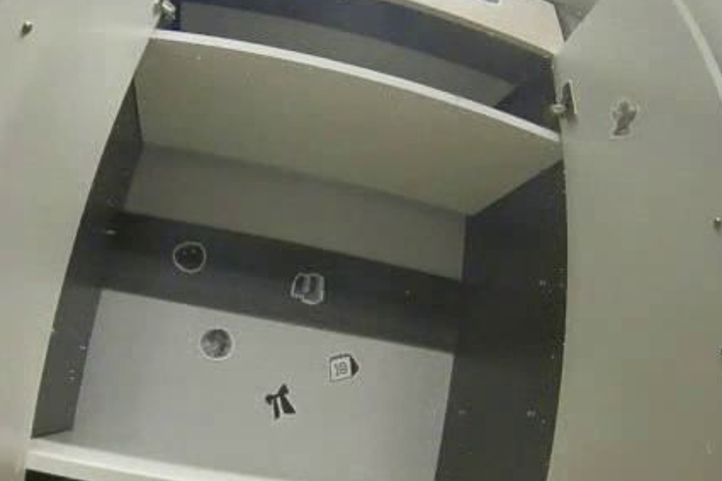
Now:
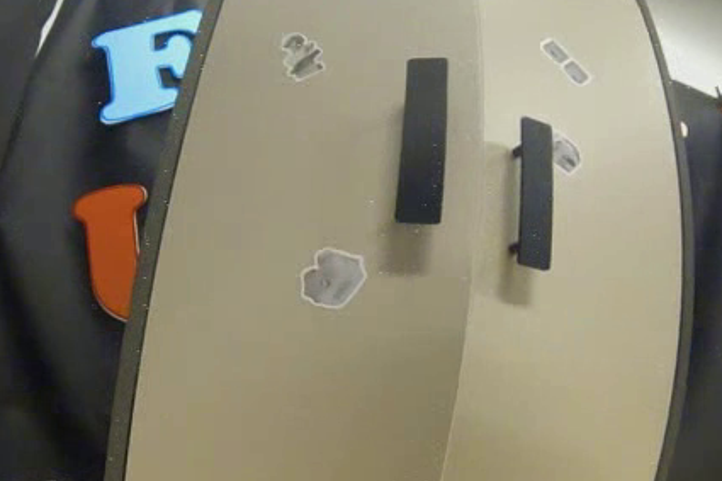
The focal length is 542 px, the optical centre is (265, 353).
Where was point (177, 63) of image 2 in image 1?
hidden
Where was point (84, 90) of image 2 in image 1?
out of view
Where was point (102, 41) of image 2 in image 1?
hidden
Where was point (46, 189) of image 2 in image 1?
out of view
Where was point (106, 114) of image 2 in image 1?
out of view
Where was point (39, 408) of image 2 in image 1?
out of view
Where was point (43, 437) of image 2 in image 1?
out of view
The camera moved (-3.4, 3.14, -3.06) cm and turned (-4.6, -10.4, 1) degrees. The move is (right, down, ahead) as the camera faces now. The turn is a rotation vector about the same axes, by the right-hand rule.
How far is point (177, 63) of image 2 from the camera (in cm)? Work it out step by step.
Same point in image 1: hidden, so can't triangulate
Depth by eye ≈ 91.3 cm
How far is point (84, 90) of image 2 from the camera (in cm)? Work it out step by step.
Same point in image 1: out of view, so can't triangulate
Depth by eye ≈ 92.3 cm
